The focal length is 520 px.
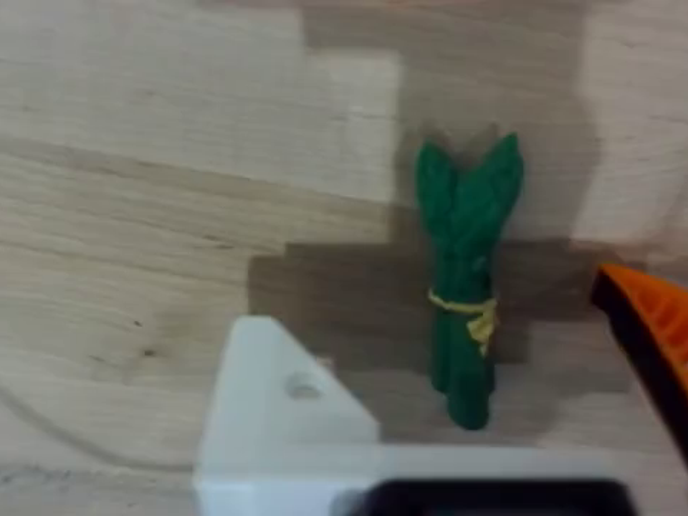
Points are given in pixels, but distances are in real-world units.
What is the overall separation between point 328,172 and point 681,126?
9.8 cm

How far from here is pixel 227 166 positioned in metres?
0.153

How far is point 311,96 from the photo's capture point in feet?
0.479

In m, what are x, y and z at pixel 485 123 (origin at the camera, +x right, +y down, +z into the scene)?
(0.039, -0.037, 0.145)

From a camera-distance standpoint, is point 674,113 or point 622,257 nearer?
point 674,113

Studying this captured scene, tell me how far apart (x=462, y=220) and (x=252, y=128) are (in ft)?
0.236

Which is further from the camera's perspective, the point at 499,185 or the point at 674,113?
the point at 499,185

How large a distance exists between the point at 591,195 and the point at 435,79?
0.056 meters

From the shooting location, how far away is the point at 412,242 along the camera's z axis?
0.513 ft

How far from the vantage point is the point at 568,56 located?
138mm

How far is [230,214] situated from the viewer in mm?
158

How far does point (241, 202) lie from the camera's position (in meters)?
0.156

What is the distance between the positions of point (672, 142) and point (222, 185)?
128 millimetres

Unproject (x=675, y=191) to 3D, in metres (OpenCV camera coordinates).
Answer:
(0.095, -0.019, 0.147)

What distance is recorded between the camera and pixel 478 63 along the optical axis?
0.140m

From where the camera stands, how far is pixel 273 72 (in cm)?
14.5
